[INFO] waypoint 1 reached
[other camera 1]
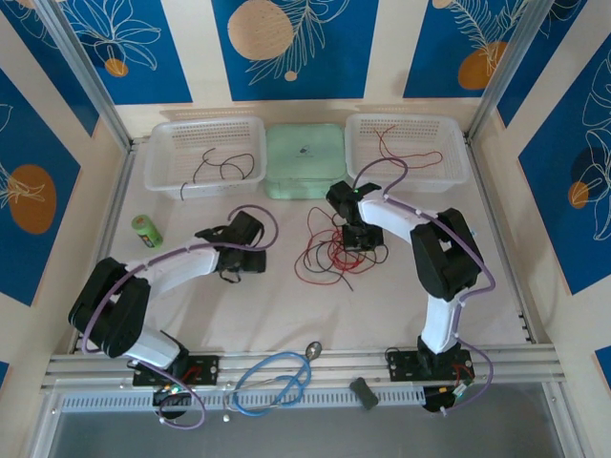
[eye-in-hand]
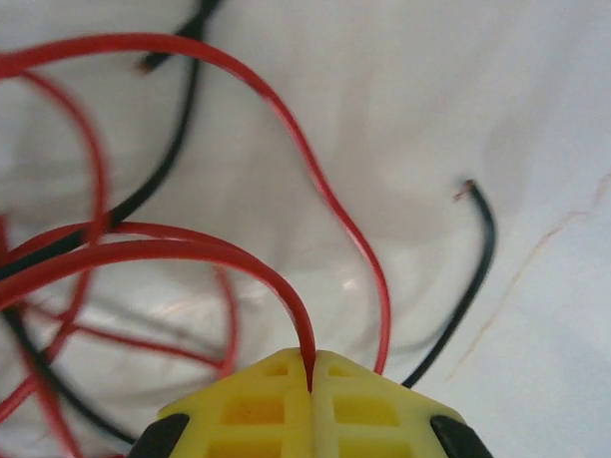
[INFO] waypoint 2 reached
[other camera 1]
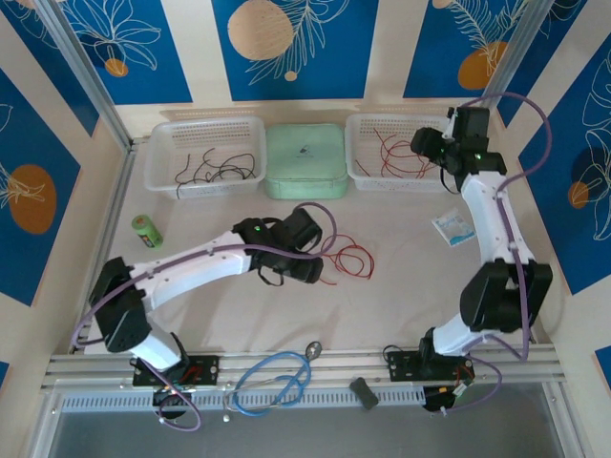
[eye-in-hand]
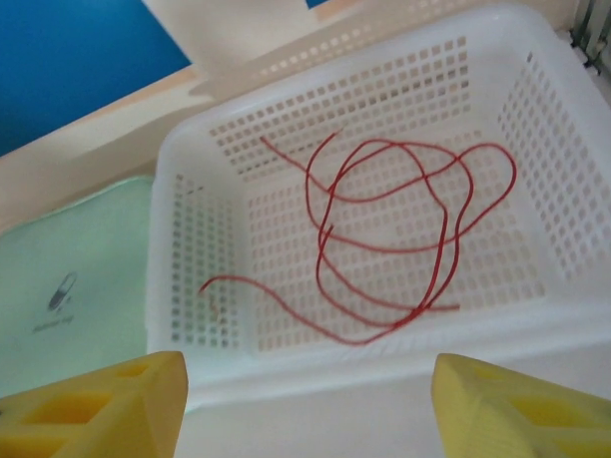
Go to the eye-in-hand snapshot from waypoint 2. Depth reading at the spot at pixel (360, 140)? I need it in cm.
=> ~40.6 centimetres
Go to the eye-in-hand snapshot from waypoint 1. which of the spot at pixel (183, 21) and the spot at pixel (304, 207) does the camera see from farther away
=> the spot at pixel (304, 207)
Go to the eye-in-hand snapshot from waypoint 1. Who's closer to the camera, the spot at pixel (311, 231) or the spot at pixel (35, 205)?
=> the spot at pixel (35, 205)
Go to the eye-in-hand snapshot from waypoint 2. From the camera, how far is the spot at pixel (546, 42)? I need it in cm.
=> ~28.6 centimetres
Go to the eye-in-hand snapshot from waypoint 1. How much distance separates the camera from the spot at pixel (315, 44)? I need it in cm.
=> ~9.3 centimetres
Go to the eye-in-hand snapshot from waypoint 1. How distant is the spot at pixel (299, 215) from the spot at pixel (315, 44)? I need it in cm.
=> ~4.3 centimetres
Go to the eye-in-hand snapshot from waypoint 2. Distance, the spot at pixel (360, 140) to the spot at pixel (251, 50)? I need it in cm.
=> ~13.9 centimetres
